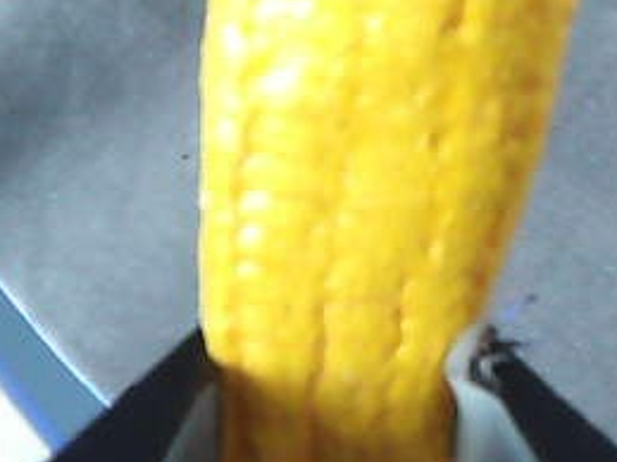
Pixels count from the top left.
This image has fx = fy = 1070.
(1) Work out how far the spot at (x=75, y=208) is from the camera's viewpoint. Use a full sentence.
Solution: The spot at (x=75, y=208) lies at roughly 489 mm from the camera.
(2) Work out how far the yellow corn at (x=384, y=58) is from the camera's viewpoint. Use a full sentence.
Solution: The yellow corn at (x=384, y=58) lies at roughly 103 mm from the camera.
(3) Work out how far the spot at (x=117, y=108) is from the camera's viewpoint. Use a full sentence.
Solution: The spot at (x=117, y=108) lies at roughly 501 mm from the camera.
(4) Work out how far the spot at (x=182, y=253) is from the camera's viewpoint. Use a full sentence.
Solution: The spot at (x=182, y=253) lies at roughly 455 mm from the camera.
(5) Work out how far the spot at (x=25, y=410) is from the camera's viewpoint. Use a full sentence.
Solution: The spot at (x=25, y=410) lies at roughly 464 mm from the camera.
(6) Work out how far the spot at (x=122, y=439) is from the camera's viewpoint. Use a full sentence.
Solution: The spot at (x=122, y=439) lies at roughly 101 mm from the camera.
